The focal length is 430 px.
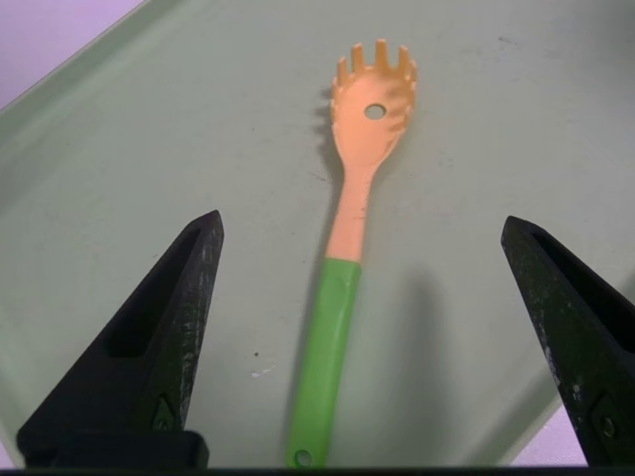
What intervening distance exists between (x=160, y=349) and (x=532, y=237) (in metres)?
0.092

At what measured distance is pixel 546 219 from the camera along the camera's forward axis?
0.167 meters

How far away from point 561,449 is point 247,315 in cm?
12.2

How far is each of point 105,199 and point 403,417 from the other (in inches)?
6.37

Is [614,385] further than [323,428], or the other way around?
[323,428]

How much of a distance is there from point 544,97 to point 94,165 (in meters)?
0.212

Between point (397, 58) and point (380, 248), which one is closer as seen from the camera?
point (380, 248)

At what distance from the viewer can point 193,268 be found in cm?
9.9

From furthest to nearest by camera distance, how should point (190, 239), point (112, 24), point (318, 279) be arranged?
point (112, 24)
point (318, 279)
point (190, 239)

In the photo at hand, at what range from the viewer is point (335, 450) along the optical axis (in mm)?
149

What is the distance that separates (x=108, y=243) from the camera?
0.193 metres

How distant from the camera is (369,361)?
6.23 inches

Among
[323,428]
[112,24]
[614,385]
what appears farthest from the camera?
[112,24]

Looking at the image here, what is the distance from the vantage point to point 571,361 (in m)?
0.088

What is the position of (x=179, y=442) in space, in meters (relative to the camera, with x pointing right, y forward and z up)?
(-0.019, 0.060, -0.029)

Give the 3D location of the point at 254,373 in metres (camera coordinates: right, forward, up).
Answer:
(-0.024, 0.163, -0.052)

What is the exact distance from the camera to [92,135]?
0.216 m

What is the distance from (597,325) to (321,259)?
0.109m

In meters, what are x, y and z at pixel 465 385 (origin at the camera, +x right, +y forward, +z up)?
(0.053, 0.150, -0.053)

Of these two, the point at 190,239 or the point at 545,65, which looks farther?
the point at 545,65

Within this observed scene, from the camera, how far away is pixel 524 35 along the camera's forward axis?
199 mm

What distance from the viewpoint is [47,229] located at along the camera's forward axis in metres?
0.201

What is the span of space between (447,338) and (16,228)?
0.660 ft
